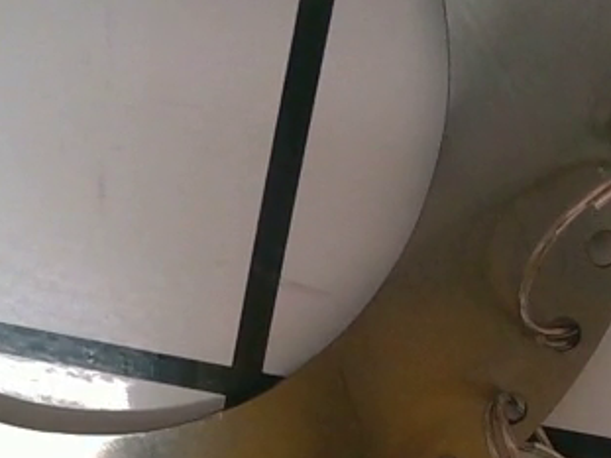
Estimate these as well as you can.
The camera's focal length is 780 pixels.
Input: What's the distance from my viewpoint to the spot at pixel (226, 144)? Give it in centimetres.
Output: 9.5
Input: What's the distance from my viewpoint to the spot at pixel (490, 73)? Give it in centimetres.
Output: 9.2
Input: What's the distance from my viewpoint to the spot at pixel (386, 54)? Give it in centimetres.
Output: 9.3
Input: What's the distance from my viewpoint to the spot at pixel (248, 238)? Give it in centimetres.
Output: 9.6
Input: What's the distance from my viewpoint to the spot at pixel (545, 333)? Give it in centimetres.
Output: 9.5
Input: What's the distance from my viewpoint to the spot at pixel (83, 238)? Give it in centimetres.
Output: 9.7
